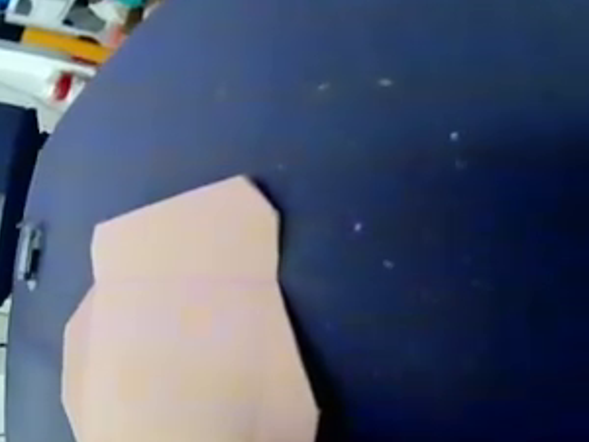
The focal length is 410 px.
30 cm: is pixel x=220, y=167 farther than that from the camera?
No
In this photo, does pixel x=264, y=232 lie less than 30 cm from the point the shot was taken from?
Yes
Give the 3D distance separating the box at x=191, y=405 and pixel x=277, y=315. (Unit: centimeters) Leave out the unit.
6.5
The box at x=191, y=405 or pixel x=481, y=120: which one is nearer the camera?
pixel x=481, y=120
Distance to pixel x=277, y=315 exceeds distance to pixel x=307, y=411 by how much in centimeters? Leave out the unit.
2.1
What's the z-distance of pixel x=362, y=2 from the camera in centimeters? Leave out the unit.
15.3
Looking at this photo, what's the depth of pixel x=238, y=52 in centimeters? Leave out the unit.
21.0
Quick check: how far is pixel x=238, y=52 from pixel x=481, y=120 in centimeters? Leave out the unit.
14.2
